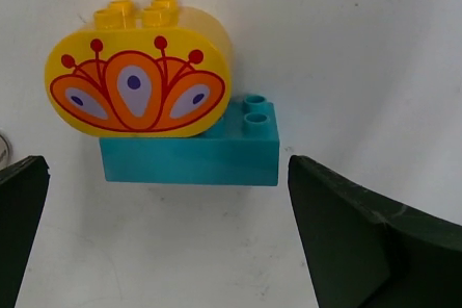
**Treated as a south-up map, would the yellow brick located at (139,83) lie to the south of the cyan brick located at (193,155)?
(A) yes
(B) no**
(A) yes

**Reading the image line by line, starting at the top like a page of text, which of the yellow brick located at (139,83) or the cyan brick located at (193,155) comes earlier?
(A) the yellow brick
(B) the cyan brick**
(A) the yellow brick

